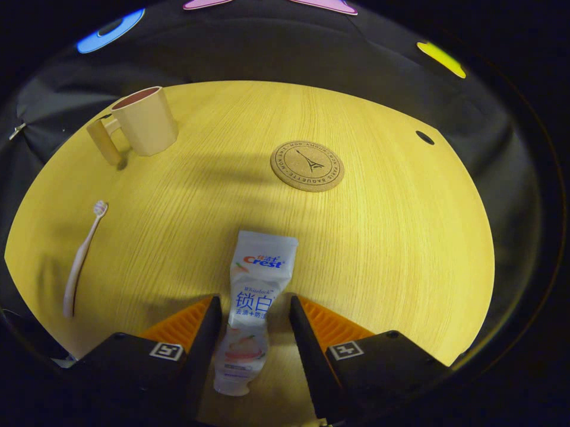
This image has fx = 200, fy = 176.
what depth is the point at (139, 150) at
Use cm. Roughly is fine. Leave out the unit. 20
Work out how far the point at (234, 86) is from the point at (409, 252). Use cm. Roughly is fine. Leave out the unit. 52
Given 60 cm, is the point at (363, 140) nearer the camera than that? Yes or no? yes
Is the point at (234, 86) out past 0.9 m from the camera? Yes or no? no
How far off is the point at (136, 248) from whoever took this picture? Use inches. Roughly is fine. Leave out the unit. 6
